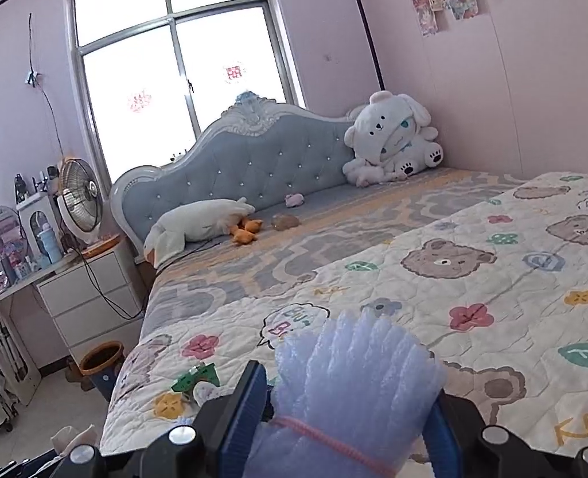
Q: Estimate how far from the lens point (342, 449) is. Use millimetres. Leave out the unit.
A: 92
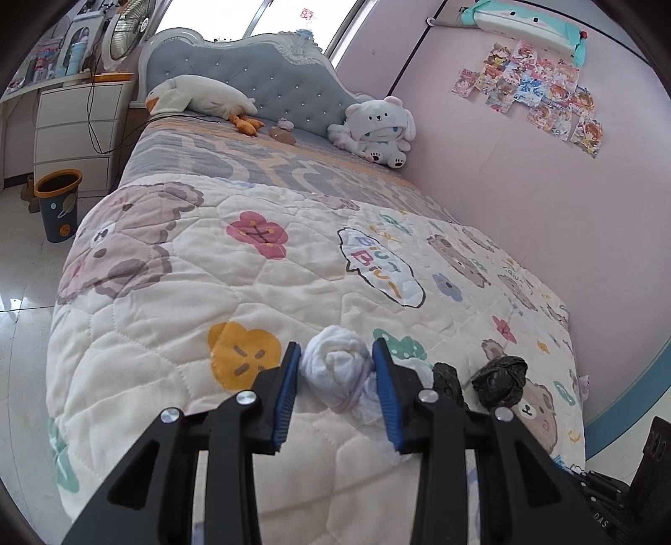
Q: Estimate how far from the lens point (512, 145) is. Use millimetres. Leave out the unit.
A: 1250
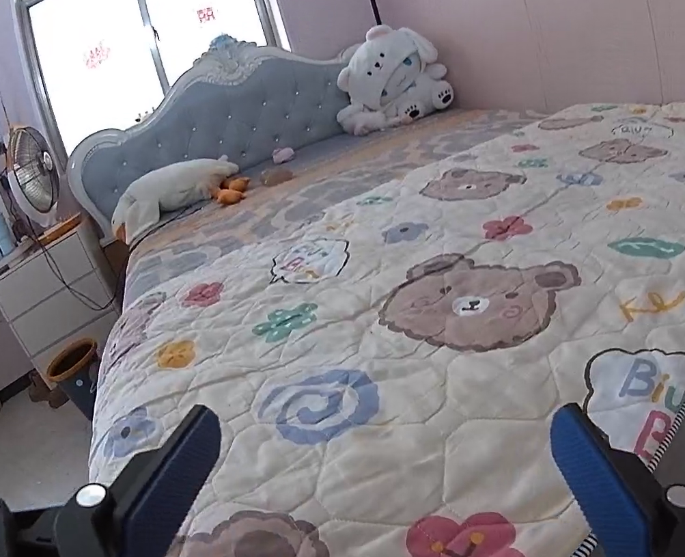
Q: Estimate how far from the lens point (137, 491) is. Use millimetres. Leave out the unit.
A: 76
